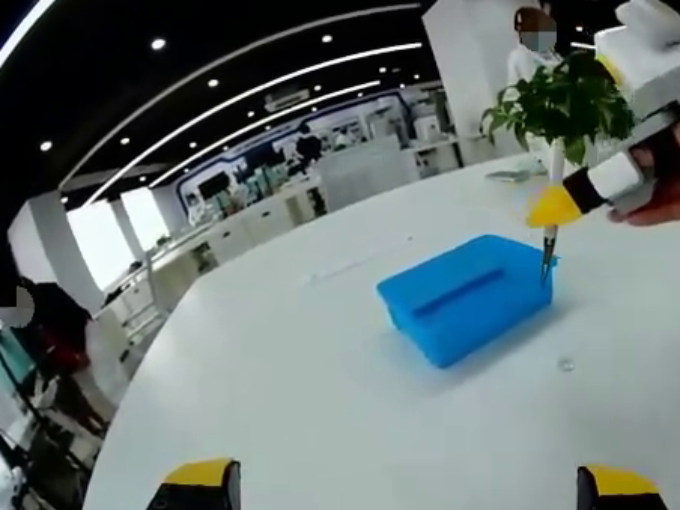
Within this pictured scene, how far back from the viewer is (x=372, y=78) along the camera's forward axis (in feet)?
16.382

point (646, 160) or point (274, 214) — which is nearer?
point (646, 160)

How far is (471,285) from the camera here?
0.375 meters

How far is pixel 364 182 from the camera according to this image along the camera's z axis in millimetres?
1782

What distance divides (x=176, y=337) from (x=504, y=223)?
0.746 m

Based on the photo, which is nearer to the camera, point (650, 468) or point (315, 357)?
point (650, 468)

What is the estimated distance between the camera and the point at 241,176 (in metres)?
5.277

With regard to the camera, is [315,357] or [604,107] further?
[604,107]

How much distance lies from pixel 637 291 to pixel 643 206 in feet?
0.577

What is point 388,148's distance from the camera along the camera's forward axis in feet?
5.902

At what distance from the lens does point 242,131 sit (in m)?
5.184

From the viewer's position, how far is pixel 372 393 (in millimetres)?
284

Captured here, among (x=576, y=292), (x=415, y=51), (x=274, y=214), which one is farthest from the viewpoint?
(x=415, y=51)

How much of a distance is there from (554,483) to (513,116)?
765 millimetres

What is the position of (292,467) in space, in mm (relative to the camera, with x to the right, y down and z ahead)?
(-52, 183, 236)

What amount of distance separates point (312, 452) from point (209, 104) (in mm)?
5017

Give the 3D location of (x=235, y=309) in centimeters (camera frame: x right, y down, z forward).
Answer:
(-22.8, 10.6, 65.2)

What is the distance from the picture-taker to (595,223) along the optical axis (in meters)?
0.408

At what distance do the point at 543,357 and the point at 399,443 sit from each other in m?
0.152

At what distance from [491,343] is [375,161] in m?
1.640

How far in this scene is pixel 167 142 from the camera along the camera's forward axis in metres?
4.663

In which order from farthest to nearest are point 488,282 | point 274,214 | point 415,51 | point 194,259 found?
point 415,51
point 194,259
point 274,214
point 488,282

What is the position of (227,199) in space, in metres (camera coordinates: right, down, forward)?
(-1.872, -0.958, 5.003)
